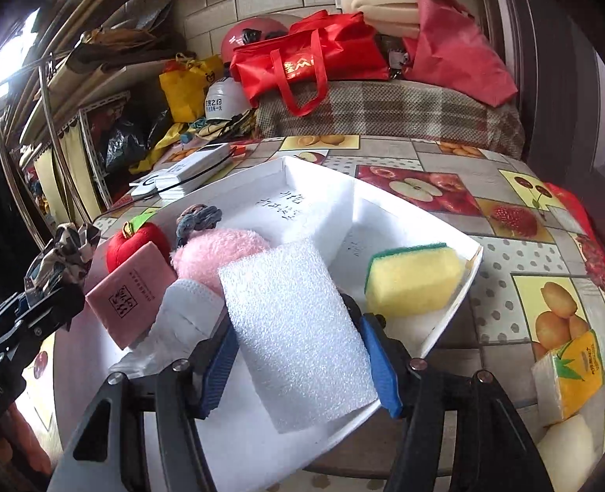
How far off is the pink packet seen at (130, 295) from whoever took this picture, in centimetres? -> Roughly 13.6 centimetres from the viewpoint.
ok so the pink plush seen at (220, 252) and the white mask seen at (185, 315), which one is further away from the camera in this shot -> The pink plush lies farther out.
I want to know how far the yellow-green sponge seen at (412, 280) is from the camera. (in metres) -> It's roughly 0.127 metres from the lens.
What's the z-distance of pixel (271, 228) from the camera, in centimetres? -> Roughly 23.7 centimetres.
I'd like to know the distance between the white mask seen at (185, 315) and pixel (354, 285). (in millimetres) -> It comes to 118 millimetres.
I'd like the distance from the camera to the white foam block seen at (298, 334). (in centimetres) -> The depth is 10.1 centimetres.
